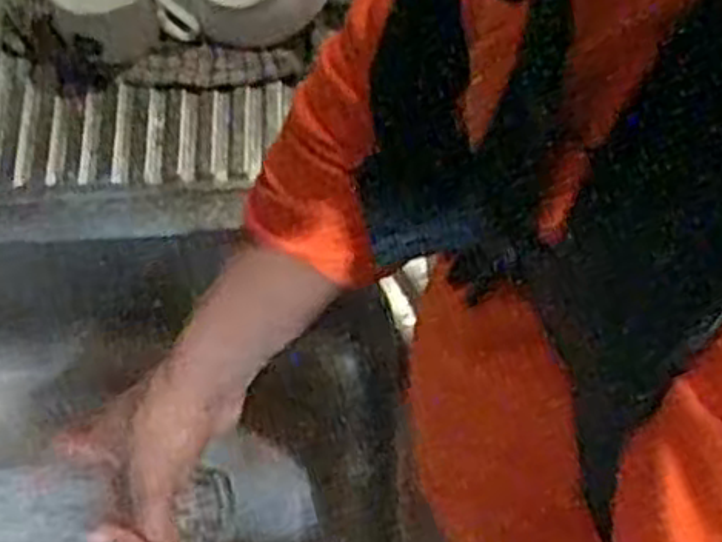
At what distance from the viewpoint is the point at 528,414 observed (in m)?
0.394

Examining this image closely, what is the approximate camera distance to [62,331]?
86.9cm

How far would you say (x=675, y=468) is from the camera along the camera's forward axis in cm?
27.7

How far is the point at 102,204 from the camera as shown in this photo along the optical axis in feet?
2.415

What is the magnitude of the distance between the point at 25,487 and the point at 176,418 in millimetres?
123

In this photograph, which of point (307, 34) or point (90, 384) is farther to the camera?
point (90, 384)

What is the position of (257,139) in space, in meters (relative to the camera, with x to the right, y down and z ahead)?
(-0.076, -0.097, 0.753)

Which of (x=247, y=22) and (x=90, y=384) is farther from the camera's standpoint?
(x=90, y=384)

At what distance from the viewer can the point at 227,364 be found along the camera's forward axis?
597mm

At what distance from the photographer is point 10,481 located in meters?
0.637

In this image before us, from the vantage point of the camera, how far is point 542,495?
0.393 metres

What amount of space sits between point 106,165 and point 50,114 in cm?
6.2

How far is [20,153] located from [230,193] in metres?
0.160

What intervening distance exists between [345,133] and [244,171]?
248mm

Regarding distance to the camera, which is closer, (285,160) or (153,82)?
(285,160)

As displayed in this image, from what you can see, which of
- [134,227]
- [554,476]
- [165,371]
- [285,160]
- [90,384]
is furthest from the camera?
[90,384]

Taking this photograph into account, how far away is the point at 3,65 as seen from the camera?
0.781m

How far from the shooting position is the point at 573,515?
14.61 inches

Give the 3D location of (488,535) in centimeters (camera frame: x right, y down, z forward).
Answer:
(5.3, 11.0, 44.4)

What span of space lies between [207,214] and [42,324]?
21.1 cm

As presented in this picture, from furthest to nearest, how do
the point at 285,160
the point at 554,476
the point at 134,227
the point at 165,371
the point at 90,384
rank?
the point at 90,384, the point at 134,227, the point at 165,371, the point at 285,160, the point at 554,476

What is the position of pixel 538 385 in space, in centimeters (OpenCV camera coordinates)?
(6.4, 4.1, 38.0)

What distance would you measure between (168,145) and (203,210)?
0.061 m
